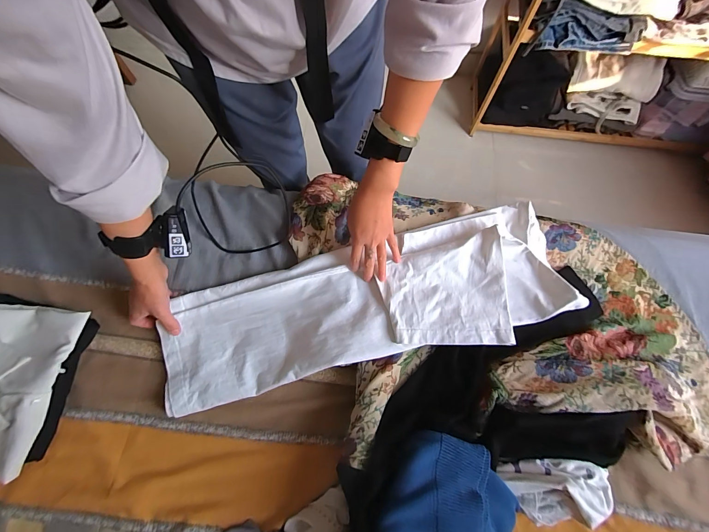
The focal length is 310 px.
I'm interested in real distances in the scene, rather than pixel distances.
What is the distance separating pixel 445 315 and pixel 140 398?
54.7cm

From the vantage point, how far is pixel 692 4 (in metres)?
0.893

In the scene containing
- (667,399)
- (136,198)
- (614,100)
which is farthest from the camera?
(614,100)

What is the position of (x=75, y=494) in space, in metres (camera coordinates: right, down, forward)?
(-0.442, 0.361, 0.495)

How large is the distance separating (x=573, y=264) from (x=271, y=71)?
0.622 metres

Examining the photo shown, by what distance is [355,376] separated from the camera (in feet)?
1.778

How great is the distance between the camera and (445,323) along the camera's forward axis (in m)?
0.520

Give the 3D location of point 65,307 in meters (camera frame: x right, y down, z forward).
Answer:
(-0.536, 0.077, 0.582)

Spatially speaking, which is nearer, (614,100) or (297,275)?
(297,275)

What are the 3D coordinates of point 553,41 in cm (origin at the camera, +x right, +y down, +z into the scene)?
(59.8, -67.5, 94.2)

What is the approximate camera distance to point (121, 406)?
54.0 cm

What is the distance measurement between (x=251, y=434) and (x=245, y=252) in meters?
0.323

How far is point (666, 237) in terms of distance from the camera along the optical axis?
0.635m

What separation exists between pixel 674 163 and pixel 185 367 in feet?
6.242

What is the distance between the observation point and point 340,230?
59.8 cm

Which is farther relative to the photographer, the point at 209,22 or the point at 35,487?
the point at 35,487

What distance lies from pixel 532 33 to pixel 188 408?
4.298 ft

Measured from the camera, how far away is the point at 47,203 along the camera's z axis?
25.09 inches

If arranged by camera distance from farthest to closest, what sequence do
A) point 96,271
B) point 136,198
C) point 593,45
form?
point 593,45, point 96,271, point 136,198

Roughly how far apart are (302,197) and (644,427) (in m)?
0.672

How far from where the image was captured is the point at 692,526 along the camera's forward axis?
463 mm

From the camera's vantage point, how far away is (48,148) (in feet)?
0.905

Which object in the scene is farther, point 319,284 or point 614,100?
point 614,100
